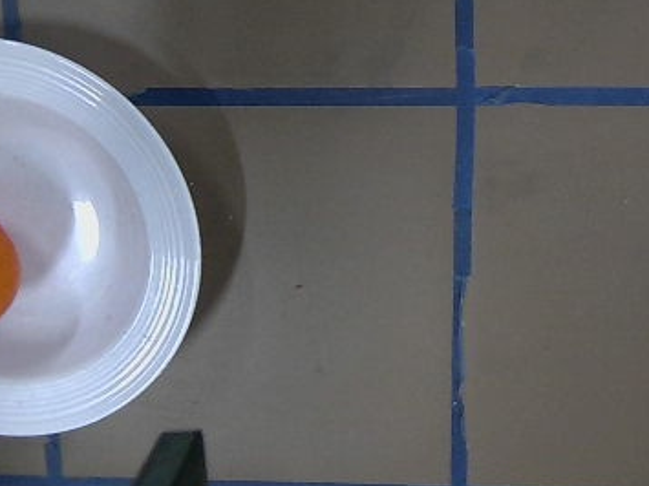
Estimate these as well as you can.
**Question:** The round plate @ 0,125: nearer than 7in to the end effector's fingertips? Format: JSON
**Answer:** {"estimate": false}

